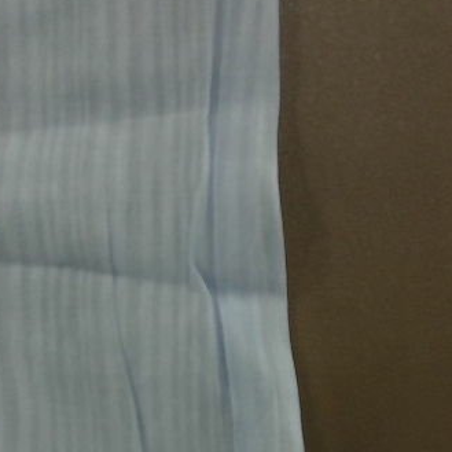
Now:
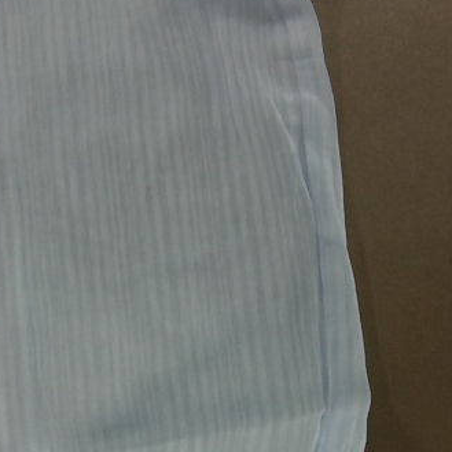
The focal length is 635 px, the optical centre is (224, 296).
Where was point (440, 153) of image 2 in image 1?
out of view
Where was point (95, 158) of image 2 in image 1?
out of view
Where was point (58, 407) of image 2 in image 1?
out of view
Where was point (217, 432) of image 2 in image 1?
[46, 130]
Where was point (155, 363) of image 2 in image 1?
out of view
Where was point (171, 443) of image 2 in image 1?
out of view
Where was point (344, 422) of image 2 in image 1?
[237, 129]
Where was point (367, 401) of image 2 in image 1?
[274, 102]
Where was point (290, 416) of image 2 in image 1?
[159, 116]
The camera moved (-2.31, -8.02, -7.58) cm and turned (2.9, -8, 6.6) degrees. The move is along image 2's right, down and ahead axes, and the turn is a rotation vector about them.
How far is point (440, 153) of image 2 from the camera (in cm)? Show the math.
In image 1: out of view, so can't triangulate
Depth by eye ≈ 23.3 cm
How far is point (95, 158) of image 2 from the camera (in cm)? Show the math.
In image 1: out of view, so can't triangulate
Depth by eye ≈ 25.6 cm
